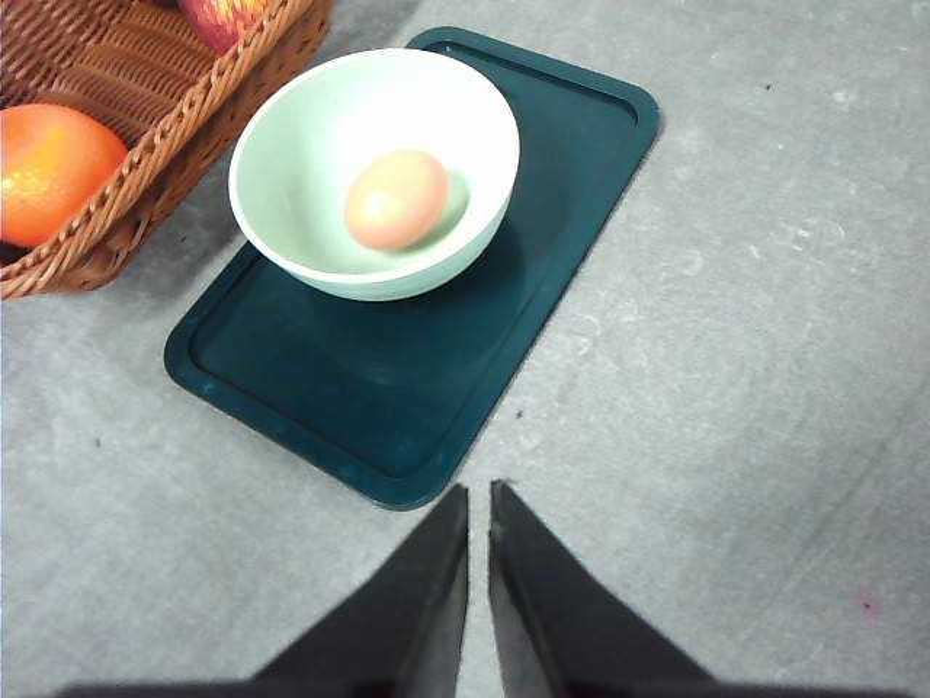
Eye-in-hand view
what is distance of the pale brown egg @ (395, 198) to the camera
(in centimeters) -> 31.6cm
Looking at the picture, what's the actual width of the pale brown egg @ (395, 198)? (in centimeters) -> 5.7cm
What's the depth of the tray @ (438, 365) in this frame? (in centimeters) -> 31.9cm
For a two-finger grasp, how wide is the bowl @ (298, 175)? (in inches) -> 5.0in
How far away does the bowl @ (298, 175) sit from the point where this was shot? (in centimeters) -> 32.9cm
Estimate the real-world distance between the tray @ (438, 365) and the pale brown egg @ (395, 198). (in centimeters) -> 8.3cm
